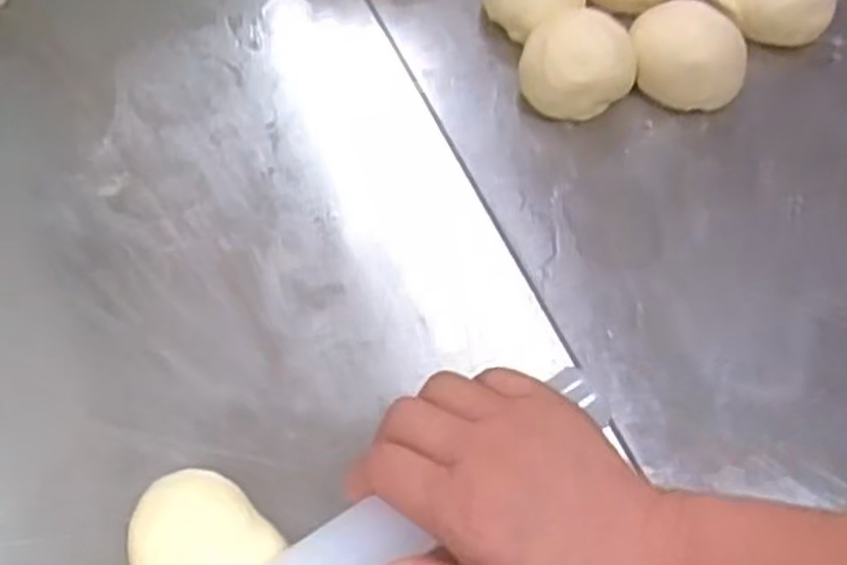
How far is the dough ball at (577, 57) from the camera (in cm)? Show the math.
Edges: (518, 64), (636, 64)
Physical size ~ 6.7 cm
Apparent size = 636 - 518 = 118 px
Focal length ~ 890 px
Distance from the camera = focal length * physical size / apparent size = 890 * 6.7 / 118 = 50.5 cm
